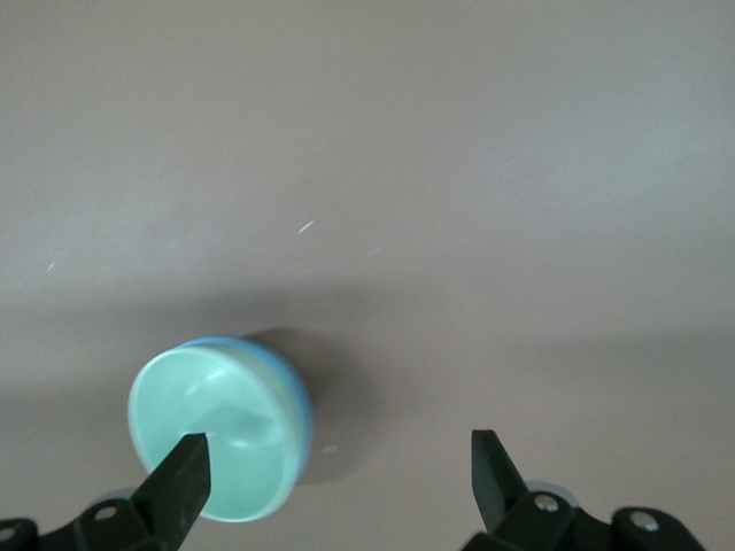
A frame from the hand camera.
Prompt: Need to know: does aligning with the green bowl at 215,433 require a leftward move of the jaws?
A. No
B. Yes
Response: B.

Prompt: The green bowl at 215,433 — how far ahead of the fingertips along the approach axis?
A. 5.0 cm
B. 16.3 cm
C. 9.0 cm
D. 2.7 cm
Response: B.

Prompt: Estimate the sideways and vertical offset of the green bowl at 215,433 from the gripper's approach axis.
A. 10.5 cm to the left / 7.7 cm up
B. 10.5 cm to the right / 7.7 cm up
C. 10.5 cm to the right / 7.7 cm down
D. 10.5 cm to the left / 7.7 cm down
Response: D.

